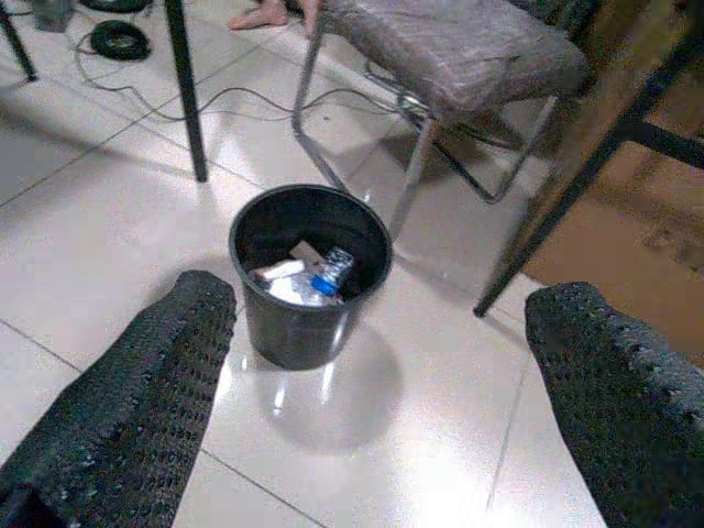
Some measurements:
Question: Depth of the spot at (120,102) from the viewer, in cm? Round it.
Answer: Approximately 113 cm.

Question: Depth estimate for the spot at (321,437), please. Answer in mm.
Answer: Approximately 735 mm.

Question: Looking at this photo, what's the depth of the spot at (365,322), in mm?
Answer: Approximately 873 mm.

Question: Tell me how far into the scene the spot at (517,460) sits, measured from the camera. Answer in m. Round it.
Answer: Approximately 0.77 m.

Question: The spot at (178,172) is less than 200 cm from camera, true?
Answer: Yes.

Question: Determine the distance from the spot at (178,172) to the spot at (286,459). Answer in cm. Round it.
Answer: Approximately 68 cm.

